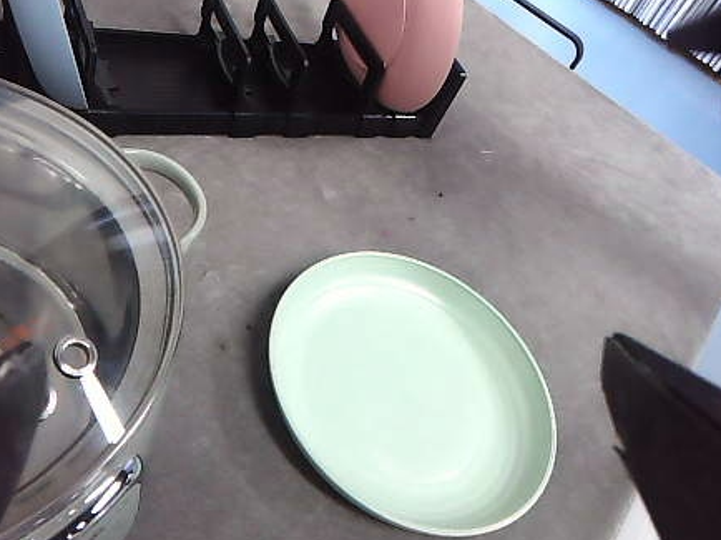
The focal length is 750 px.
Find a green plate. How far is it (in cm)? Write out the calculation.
Position in the image: (414, 394)
Edge pixels: (296, 279), (527, 509)
Size in the image = √((527 - 296)² + (509 - 279)²) = 326 px
True size ≈ 20.2 cm
Distance = focal length · true size / size in the image = 750 · 20.2 / 326 = 46.5 cm
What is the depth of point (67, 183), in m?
0.38
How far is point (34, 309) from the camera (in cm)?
40.8
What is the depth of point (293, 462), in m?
0.45
